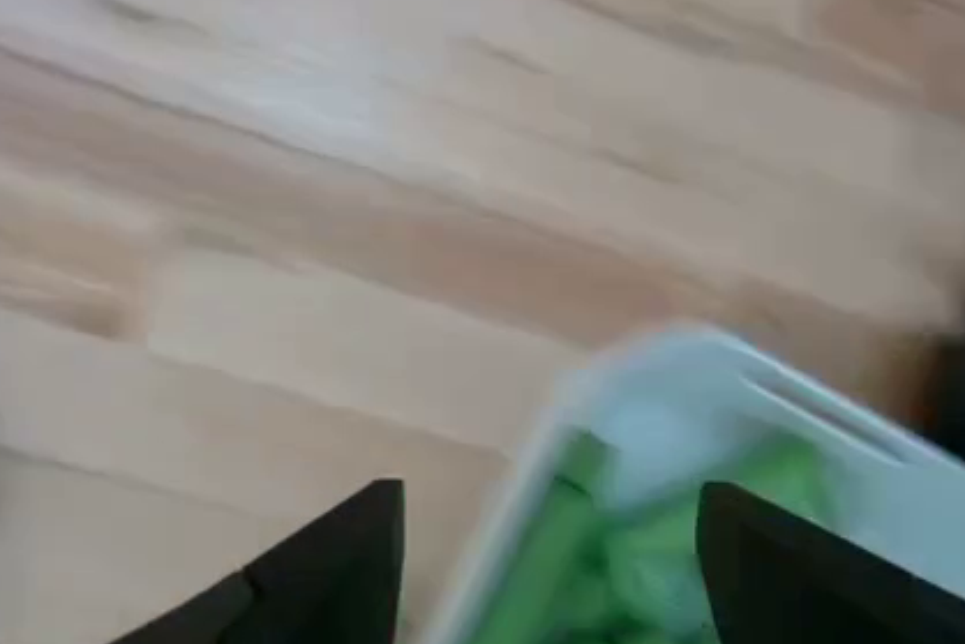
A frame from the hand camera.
**Question:** How far into the scene is the green bottle near (518, 622), counting from the camera? In millimetres, please.
**Answer:** ~246 millimeters

**Question:** Teleop check: in the wrist view, should I jog up or down to line up with the green bottle near (518, 622), and how far? In millimetres, please.
**Answer:** Down: 104 millimeters

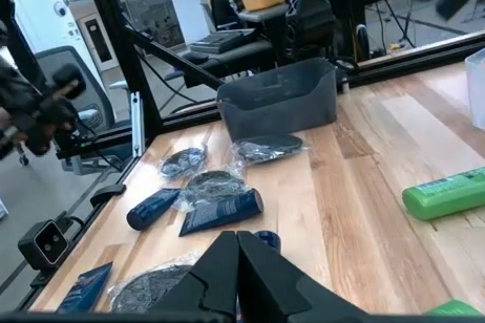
**Question:** How far into the scene is the green bottle near (478, 188), counting from the camera? In millimetres, please.
**Answer:** ~294 millimeters

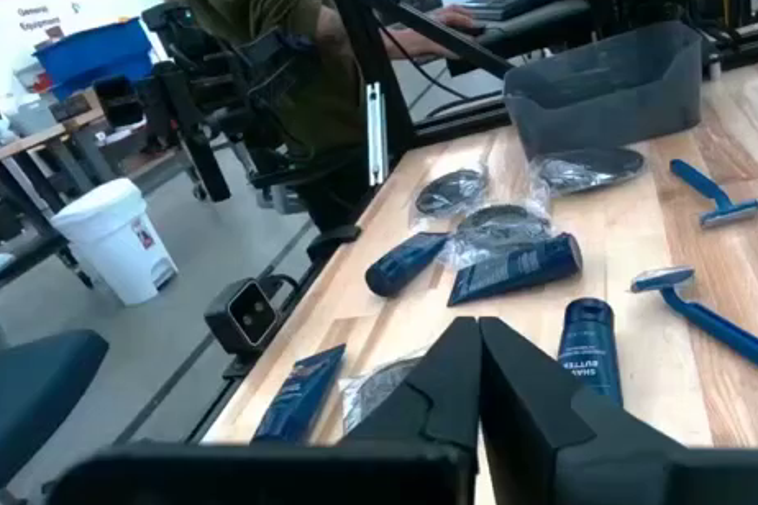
**Question:** How far into the scene is the blue razor near (730, 212), counting from the camera? In millimetres, please.
**Answer:** ~378 millimeters

